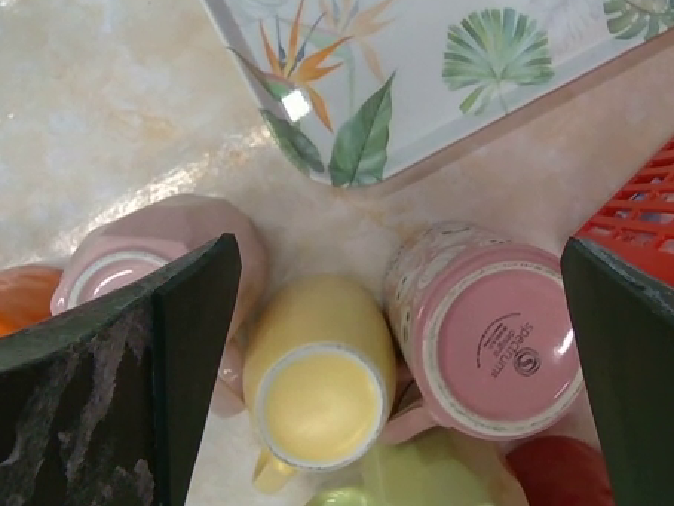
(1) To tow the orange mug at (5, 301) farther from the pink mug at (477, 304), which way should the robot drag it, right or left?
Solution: left
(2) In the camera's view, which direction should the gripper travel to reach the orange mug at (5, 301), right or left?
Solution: left
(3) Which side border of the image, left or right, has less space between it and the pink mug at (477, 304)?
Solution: right
